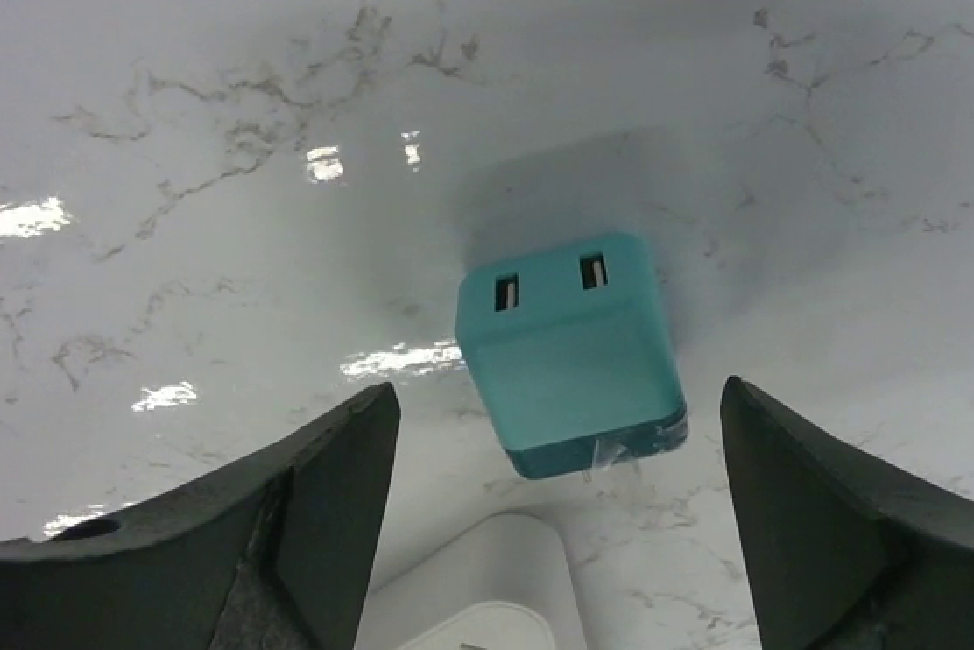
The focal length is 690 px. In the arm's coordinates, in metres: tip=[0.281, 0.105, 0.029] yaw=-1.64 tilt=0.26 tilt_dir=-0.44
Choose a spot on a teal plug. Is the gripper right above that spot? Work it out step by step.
Teal plug: pixel (570, 353)
Going straight down, the gripper lands at: (556, 401)
Error right in the picture ≈ 0.003 m
Error up in the picture ≈ 0.019 m
Picture right, in the arm's axes = (cos(yaw), sin(yaw)) = (cos(-1.64), sin(-1.64)) = (-0.069, -0.998)
Picture up, in the arm's axes = (-sin(yaw), cos(yaw)) = (0.998, -0.069)
Move = error right · picture right + error up · picture up = 0.003 · (-0.069, -0.998) + 0.019 · (0.998, -0.069) = (0.019, -0.004) m
Goal = tip + move = (0.281, 0.105) + (0.019, -0.004) = (0.300, 0.101) m
Length of the move = √(0.019² + (-0.004)²) = 0.019 m
Lined up (within 0.02 m)? 0.019 < 0.02, so yes
